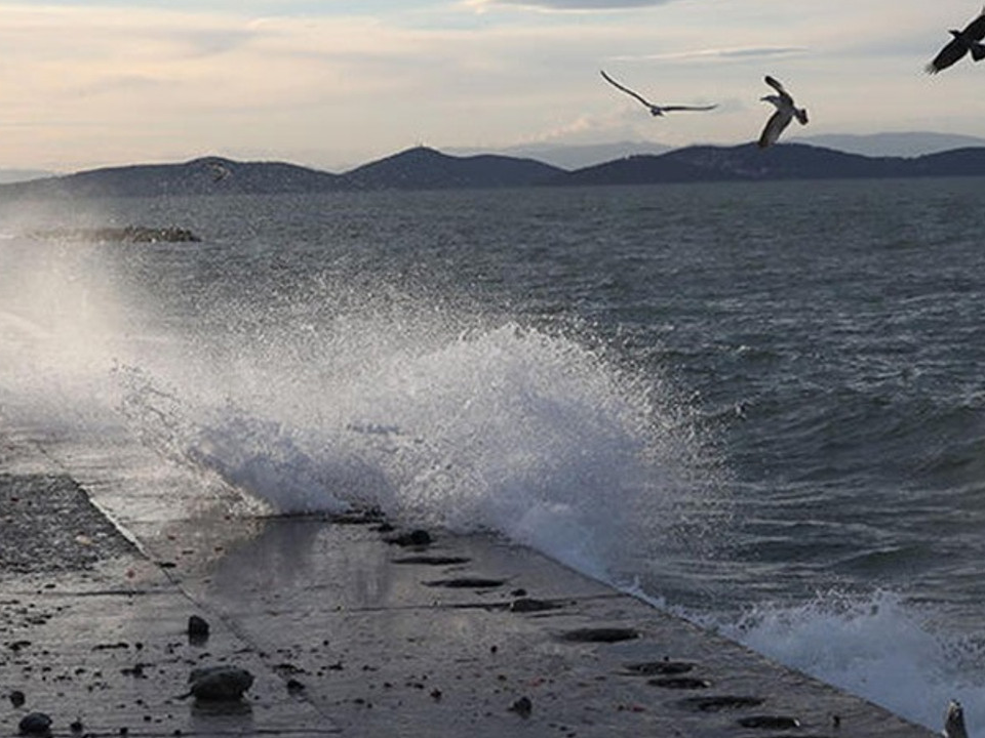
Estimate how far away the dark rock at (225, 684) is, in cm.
966.4
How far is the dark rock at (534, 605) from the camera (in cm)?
1171.9
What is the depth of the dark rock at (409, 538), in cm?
1384.4
